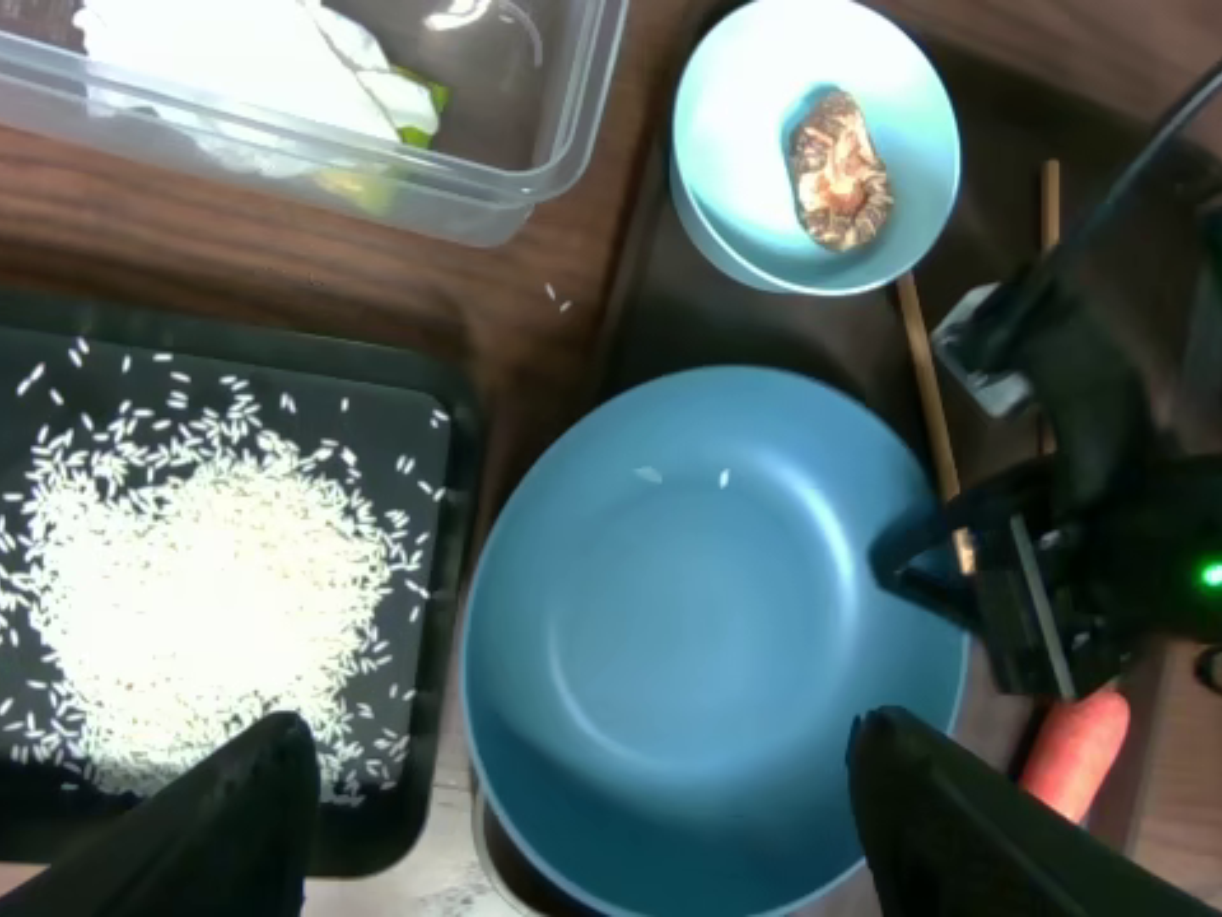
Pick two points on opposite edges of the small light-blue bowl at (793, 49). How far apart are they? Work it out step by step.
Real size ≈ 11.6 cm
Edges: (673, 147), (958, 147)
Size in pixels = 958 − 673 = 285 px
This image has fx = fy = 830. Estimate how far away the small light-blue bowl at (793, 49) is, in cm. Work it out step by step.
Depth = focal length × real size ÷ size in pixels = 830 × 11.6 ÷ 285 = 33.8 cm
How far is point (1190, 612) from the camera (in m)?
0.236
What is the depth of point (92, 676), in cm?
30.4
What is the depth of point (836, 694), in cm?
35.6
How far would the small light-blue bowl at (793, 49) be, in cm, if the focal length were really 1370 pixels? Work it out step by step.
Depth = focal length × real size ÷ size in pixels = 1370 × 11.6 ÷ 285 = 55.8 cm
